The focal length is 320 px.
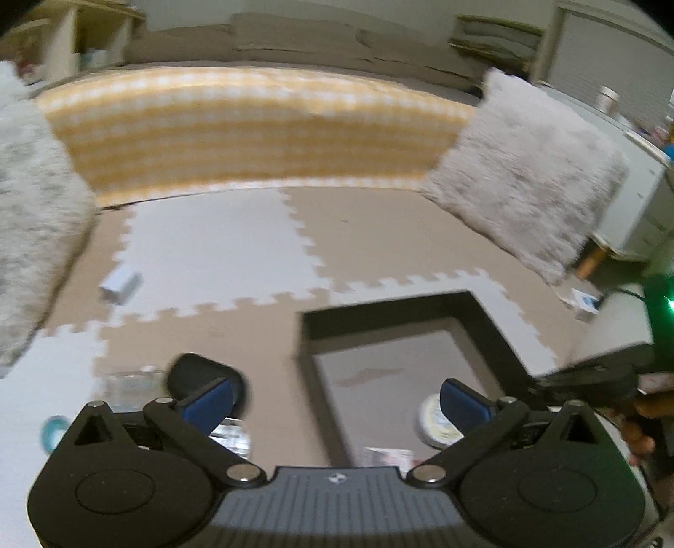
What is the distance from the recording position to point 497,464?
58 millimetres

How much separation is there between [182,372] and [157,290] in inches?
5.96

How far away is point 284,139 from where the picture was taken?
1.608 ft

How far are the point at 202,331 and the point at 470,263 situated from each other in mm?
434

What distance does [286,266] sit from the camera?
416 millimetres

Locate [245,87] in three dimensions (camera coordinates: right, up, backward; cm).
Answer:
(-14.3, 34.7, -39.1)

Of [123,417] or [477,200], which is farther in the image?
[477,200]

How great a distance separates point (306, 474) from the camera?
0.061 m

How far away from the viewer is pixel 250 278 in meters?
0.390

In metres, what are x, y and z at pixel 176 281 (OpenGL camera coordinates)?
(-0.203, 0.033, -0.364)

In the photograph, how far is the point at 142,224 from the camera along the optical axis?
434mm

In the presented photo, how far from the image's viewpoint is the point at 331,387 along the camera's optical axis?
299mm

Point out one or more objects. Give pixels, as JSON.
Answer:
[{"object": "black oval case", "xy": [202, 375]}]

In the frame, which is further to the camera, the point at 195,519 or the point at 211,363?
the point at 211,363

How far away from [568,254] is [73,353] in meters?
0.827

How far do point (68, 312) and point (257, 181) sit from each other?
410mm

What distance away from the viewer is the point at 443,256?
1.646 feet

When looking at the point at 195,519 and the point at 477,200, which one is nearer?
the point at 195,519
